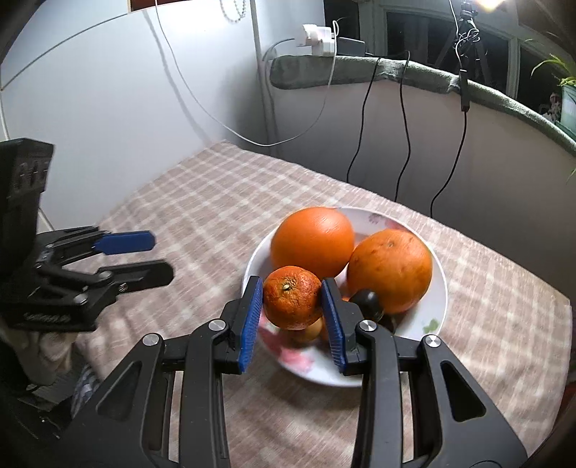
distance camera the point at (252, 333)
(A) 51 mm
(B) 85 mm
B
distance camera the point at (432, 147)
(A) 181 mm
(B) 528 mm
(C) 310 mm
C
distance camera the point at (376, 290)
(A) 144 mm
(B) 302 mm
(C) 69 mm
A
distance camera the point at (442, 151)
(A) 49 mm
(B) 298 mm
(C) 163 mm
(D) 90 mm
B
distance camera the point at (173, 150)
(A) 1073 mm
(B) 275 mm
(C) 432 mm
(D) 681 mm
C
